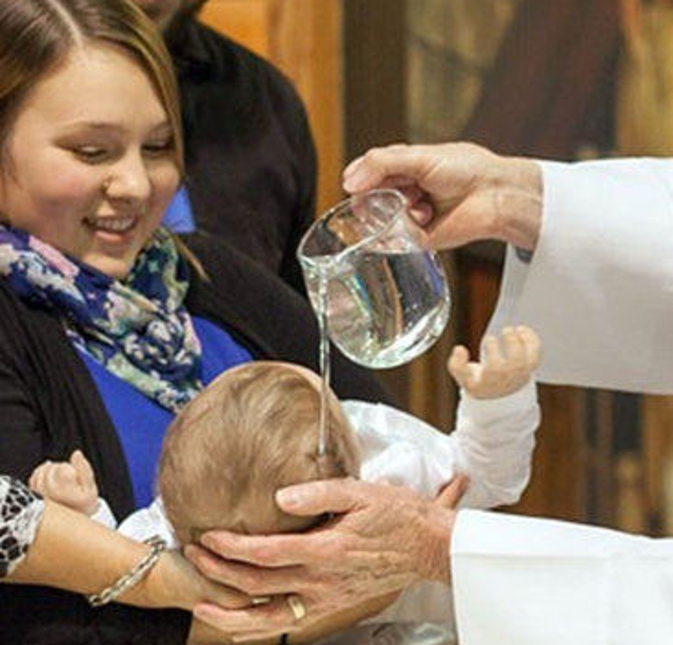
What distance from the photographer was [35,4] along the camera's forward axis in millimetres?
3394

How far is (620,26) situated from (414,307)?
601cm

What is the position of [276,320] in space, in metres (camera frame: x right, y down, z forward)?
(-0.08, 0.00, 3.54)

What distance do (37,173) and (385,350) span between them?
46cm

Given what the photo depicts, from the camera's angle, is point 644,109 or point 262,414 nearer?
point 262,414

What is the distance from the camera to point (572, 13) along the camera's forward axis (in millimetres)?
8905

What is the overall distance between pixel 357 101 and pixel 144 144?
2.91 meters

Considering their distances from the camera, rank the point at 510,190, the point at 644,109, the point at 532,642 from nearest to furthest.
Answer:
the point at 532,642, the point at 510,190, the point at 644,109

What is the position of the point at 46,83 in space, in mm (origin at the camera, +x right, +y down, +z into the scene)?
(-345, -285, 3345)

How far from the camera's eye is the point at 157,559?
301 centimetres

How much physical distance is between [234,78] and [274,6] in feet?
4.81

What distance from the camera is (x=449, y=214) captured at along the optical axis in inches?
138

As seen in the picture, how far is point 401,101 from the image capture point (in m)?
7.07

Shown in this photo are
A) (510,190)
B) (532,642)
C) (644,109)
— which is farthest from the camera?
(644,109)

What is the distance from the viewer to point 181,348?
11.1ft

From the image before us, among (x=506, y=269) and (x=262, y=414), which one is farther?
(x=506, y=269)

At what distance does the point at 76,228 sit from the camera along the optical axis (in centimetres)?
335

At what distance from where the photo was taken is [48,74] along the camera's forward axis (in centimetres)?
334

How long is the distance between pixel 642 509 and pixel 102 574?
625 centimetres

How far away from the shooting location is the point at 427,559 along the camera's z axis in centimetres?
296

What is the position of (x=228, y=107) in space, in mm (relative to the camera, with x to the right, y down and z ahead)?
(-164, -328, 4280)

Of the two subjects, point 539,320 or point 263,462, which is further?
point 539,320

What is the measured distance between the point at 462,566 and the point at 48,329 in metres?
0.67
